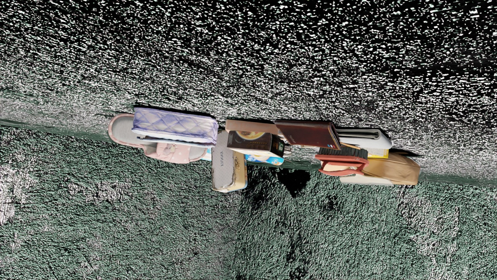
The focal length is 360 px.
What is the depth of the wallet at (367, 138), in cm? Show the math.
Opposite edges: (338, 137), (389, 138)
Actual size ≈ 11.2 cm
Apparent size = sqrt((389 - 338)^2 + (138 - 137)^2) = 51 px
Distance = focal length * actual size / apparent size = 360 * 11.2 / 51 = 79.1 cm
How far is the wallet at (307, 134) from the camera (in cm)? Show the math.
Opposite edges: (277, 127), (337, 134)
Actual size ≈ 13.0 cm
Apparent size = sqrt((337 - 277)^2 + (134 - 127)^2) = 60 px
Distance = focal length * actual size / apparent size = 360 * 13.0 / 60 = 78.0 cm
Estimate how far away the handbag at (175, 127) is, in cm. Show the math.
Opposite edges: (132, 123), (217, 134)
Actual size ≈ 20.3 cm
Apparent size = sqrt((217 - 132)^2 + (134 - 123)^2) = 86 px
Distance = focal length * actual size / apparent size = 360 * 20.3 / 86 = 85.0 cm
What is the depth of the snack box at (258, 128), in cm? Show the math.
Opposite edges: (225, 125), (282, 134)
Actual size ≈ 14.0 cm
Apparent size = sqrt((282 - 225)^2 + (134 - 125)^2) = 58 px
Distance = focal length * actual size / apparent size = 360 * 14.0 / 58 = 86.9 cm
